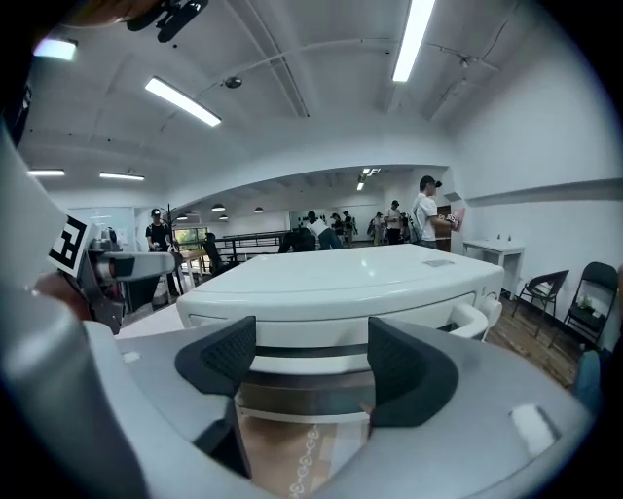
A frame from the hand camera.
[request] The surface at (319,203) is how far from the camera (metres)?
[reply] 5.55 m
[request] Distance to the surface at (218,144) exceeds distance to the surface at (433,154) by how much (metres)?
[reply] 0.83 m
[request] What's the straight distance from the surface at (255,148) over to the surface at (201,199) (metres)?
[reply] 2.00 m
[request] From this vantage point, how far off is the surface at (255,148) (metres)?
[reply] 2.71 m
